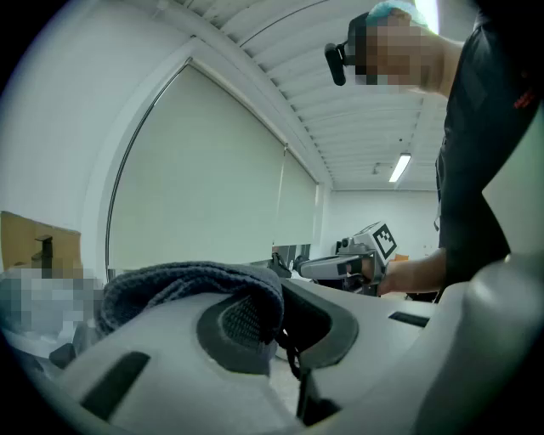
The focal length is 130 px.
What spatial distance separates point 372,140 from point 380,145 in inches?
9.25

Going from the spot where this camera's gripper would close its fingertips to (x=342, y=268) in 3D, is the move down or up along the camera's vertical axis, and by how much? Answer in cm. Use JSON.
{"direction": "down", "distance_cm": 3.1}

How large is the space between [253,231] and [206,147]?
3.360 feet

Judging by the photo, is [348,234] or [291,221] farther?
[348,234]

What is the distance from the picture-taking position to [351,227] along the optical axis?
329.2cm

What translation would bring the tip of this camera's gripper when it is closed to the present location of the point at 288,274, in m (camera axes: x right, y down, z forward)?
(0.245, 0.860, 1.745)

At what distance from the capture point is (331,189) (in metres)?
3.899

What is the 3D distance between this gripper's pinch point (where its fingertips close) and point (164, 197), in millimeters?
1043

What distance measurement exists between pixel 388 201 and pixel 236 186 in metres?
3.918

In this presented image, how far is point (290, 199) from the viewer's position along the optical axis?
220.5 centimetres

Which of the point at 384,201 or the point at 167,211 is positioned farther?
the point at 384,201

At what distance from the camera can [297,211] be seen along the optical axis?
242.2 cm

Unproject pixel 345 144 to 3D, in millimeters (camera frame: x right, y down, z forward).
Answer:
(1451, -1414, 2149)

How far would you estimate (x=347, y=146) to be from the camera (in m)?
2.203

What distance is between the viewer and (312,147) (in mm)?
2368

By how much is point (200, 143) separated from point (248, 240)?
1103 millimetres

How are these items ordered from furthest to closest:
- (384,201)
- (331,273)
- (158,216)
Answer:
(384,201)
(158,216)
(331,273)

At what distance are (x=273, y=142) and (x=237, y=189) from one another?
1.055m

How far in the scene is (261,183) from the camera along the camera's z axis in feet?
5.304

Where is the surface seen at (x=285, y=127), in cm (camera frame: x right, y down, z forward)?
(20.3, -135.4, 175.7)

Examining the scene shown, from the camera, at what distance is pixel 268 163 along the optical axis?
1.718 meters

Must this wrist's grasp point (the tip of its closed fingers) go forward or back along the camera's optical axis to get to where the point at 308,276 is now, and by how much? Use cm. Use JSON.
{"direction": "forward", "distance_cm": 9.5}

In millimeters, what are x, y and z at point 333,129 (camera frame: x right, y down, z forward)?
(1081, -1510, 1886)

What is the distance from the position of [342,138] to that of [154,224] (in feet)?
9.662

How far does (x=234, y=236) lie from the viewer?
1282 millimetres

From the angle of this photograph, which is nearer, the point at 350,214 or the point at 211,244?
the point at 211,244

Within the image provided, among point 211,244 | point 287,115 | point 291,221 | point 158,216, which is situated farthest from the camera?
point 291,221
